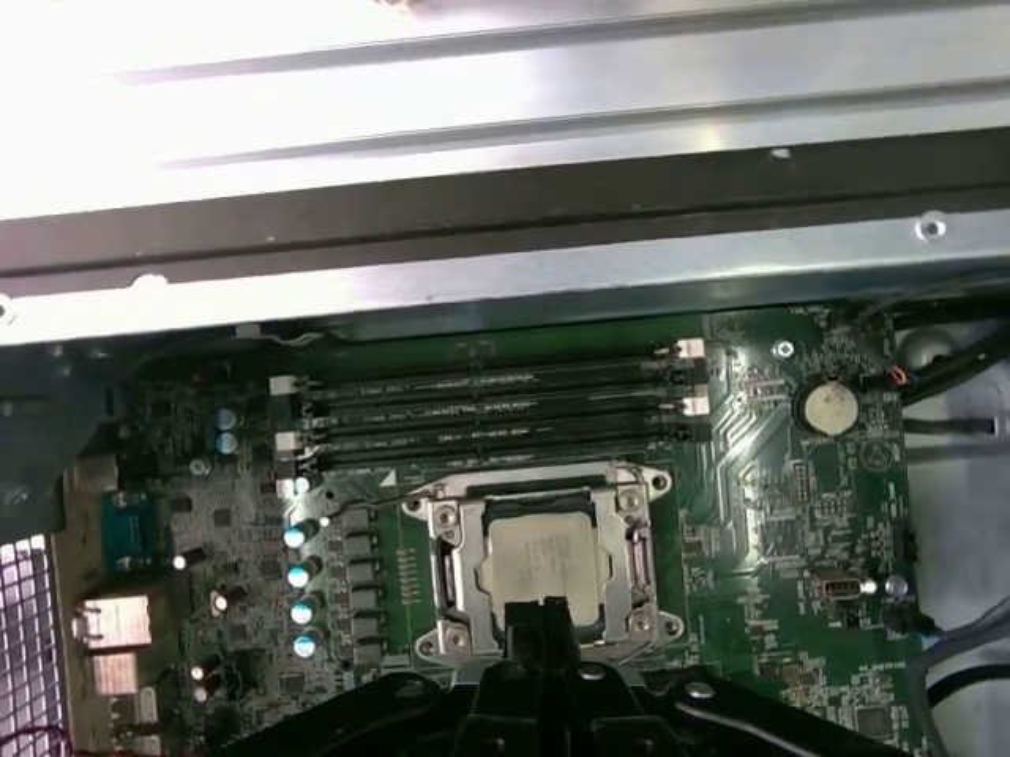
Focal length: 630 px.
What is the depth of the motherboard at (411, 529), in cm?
23.6
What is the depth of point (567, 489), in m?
0.237
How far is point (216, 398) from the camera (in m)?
0.241
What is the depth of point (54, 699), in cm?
20.2
